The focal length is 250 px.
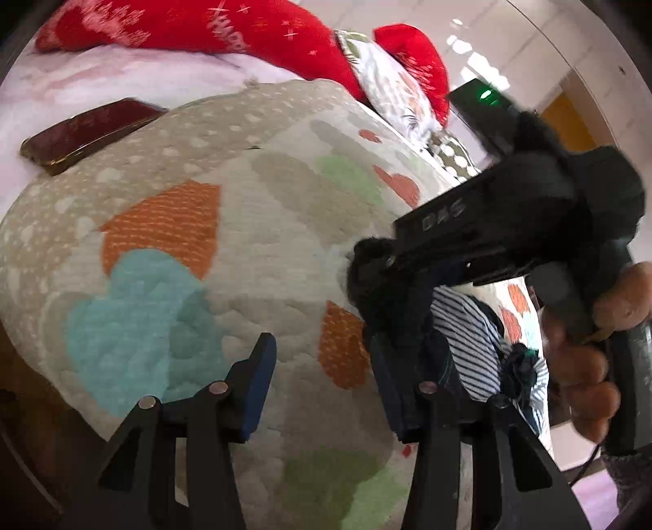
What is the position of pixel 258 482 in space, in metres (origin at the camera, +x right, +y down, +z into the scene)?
(-0.031, 0.098, 0.085)

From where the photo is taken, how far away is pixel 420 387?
75 mm

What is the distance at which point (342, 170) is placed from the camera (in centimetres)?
28.2

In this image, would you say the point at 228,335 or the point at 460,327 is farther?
the point at 460,327

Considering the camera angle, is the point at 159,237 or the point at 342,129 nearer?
the point at 159,237

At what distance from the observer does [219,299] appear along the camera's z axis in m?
0.126

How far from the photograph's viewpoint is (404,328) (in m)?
0.144

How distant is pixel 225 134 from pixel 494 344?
351mm

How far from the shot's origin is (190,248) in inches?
5.13

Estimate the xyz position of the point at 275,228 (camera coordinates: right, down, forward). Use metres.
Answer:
(-0.035, -0.033, 0.176)

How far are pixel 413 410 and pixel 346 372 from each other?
75 mm

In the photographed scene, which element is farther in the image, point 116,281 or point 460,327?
point 460,327

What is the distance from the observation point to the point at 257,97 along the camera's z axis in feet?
0.892

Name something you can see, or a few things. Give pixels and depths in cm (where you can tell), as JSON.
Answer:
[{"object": "quilted cream blanket", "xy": [253, 228], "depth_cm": 16.5}, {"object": "pale pink sheet", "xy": [122, 77]}]

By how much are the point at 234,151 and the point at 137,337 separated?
18.0 centimetres

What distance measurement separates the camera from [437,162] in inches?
25.13

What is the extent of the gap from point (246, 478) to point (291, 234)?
0.158 m

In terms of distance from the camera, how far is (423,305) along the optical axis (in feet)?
0.473
